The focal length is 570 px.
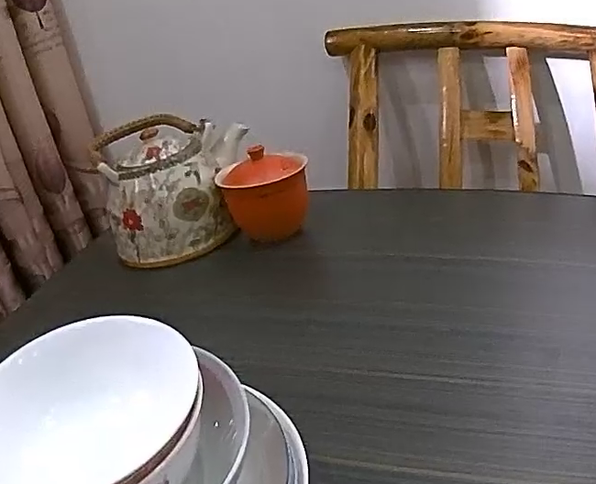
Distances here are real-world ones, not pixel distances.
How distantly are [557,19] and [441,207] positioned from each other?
1.024 feet

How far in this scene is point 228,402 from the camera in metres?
0.228

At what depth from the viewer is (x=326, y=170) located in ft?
2.800

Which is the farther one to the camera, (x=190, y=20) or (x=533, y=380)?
(x=190, y=20)

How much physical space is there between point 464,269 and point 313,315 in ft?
0.413

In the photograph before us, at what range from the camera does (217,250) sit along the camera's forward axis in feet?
1.799

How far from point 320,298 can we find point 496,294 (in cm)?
13.2

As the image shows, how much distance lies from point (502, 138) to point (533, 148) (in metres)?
0.040

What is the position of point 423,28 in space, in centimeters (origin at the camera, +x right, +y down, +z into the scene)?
(15.1, -26.8, 66.8)

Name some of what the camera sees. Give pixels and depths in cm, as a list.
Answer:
- orange lidded cup (266,195): 50.7 cm
- dark table (564,383): 31.0 cm
- flowered teapot (170,200): 52.2 cm
- wooden chair (489,129): 66.2 cm
- white bowl (78,411): 23.3 cm
- wider pale bowl (225,438): 21.4 cm

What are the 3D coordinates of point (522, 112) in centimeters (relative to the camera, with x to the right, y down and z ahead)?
(26.2, -16.3, 64.0)

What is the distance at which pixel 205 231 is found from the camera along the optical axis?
0.543 meters

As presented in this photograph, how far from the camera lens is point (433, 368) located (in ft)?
1.128

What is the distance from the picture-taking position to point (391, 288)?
1.421ft

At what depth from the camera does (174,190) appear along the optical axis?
523mm

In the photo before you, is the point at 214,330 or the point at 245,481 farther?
the point at 214,330

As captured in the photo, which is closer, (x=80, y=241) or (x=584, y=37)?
(x=584, y=37)

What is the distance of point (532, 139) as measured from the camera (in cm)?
63.8
